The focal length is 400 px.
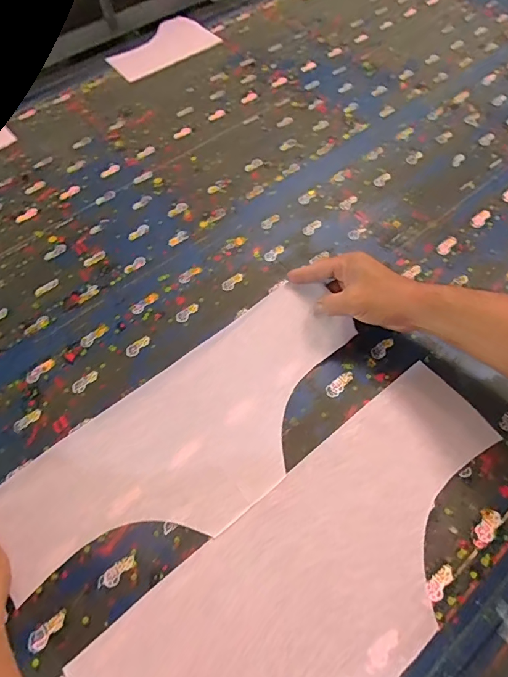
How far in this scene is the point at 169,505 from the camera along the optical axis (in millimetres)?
420

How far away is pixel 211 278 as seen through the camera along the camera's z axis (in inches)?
22.21

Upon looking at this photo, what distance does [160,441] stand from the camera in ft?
1.490

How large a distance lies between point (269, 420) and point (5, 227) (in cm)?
52.4

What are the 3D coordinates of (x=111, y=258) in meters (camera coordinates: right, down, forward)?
(-0.210, -0.118, 0.592)

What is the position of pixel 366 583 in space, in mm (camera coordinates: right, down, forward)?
(107, 233, 381)

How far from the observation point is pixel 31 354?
51.9 centimetres

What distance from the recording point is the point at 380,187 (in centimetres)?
63.7

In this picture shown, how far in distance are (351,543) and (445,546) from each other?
0.297ft

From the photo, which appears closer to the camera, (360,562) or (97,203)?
(360,562)

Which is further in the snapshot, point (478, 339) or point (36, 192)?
point (36, 192)

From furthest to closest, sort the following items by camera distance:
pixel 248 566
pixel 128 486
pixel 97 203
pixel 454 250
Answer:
pixel 97 203, pixel 454 250, pixel 128 486, pixel 248 566

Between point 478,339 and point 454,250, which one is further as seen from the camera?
point 454,250

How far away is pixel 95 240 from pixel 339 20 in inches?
29.56

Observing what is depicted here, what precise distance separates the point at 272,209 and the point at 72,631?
57.0 cm

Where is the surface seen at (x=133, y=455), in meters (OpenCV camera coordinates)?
(-0.134, 0.130, 0.447)

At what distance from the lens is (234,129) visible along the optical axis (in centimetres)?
72.6

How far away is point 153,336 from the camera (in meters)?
0.521

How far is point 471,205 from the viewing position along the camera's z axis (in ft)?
1.979

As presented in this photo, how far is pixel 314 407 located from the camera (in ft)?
1.526

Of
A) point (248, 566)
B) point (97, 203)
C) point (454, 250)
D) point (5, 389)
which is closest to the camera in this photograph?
point (248, 566)

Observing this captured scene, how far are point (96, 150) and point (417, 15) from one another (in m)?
0.780

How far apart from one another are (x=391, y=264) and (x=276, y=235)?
0.170m
